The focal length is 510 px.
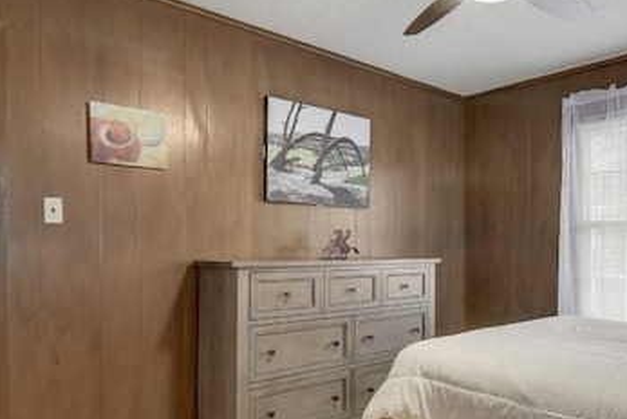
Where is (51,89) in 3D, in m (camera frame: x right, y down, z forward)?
(-1.18, -0.54, 2.41)

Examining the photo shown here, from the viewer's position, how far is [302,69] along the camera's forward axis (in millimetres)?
3346

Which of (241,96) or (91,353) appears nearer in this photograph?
(91,353)

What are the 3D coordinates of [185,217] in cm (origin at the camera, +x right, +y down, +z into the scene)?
(-68, 5, 278)

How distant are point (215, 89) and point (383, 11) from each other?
1032 mm

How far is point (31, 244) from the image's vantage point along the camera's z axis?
7.58 feet

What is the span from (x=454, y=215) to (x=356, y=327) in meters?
1.85

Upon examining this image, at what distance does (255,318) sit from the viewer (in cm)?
247

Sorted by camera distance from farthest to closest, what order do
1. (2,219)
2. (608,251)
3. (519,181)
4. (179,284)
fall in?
(519,181)
(608,251)
(179,284)
(2,219)

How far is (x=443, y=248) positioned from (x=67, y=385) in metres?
2.91

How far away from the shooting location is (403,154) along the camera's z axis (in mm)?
3956

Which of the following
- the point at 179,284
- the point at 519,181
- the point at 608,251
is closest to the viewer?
the point at 179,284

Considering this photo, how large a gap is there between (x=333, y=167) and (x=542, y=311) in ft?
6.43

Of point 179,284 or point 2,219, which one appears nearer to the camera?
point 2,219

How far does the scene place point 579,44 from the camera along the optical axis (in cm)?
318

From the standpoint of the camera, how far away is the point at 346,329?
278 centimetres

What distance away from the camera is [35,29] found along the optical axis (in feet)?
7.84

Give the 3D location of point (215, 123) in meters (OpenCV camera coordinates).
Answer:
(-0.54, -0.48, 2.93)

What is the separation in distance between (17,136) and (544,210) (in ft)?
11.2

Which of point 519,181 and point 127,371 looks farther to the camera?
point 519,181

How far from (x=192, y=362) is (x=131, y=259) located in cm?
65

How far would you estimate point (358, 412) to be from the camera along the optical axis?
9.25 feet

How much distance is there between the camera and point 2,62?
230 cm
